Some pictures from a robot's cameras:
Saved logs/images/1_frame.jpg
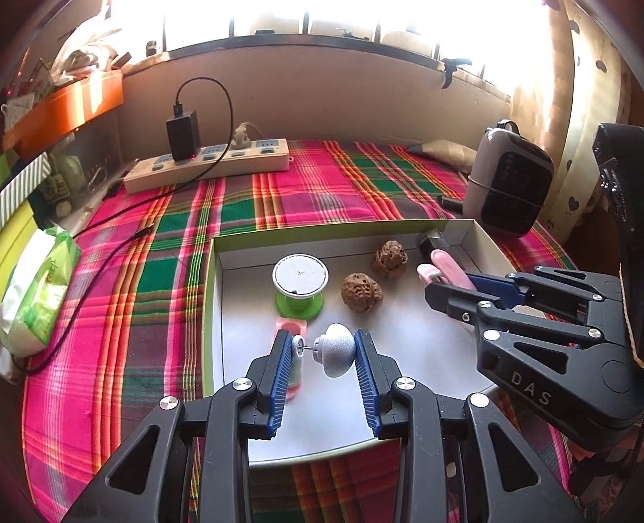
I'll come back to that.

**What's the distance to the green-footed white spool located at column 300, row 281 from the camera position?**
14.6 cm

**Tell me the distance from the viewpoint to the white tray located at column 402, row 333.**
16.3 cm

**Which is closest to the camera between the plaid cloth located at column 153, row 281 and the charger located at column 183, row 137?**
The plaid cloth

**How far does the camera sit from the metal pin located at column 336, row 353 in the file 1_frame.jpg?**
10.4 cm

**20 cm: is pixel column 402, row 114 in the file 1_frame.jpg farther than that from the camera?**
Yes

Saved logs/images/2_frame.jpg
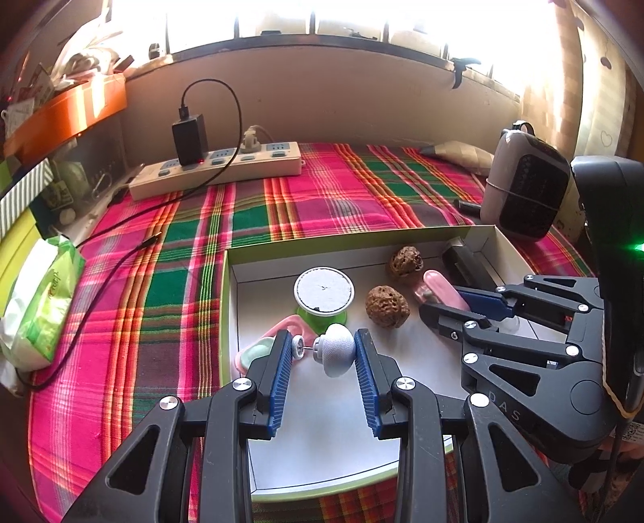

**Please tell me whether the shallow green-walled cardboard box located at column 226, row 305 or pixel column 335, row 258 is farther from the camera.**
Pixel column 335, row 258

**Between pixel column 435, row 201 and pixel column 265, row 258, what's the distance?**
24.0 cm

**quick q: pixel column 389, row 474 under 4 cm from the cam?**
No

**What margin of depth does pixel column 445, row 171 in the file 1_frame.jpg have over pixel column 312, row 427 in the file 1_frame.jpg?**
27.7 cm

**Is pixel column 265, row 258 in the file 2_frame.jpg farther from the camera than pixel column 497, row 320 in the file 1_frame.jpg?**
Yes

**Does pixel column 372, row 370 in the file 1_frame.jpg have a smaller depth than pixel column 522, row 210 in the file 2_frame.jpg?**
Yes

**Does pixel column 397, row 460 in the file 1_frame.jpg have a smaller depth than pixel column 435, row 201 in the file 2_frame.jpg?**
Yes

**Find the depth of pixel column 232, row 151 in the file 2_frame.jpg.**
31.3 cm

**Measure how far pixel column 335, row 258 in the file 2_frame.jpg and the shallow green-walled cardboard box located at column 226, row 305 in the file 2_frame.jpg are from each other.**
8.6 cm

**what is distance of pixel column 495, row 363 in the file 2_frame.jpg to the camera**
8.6 cm

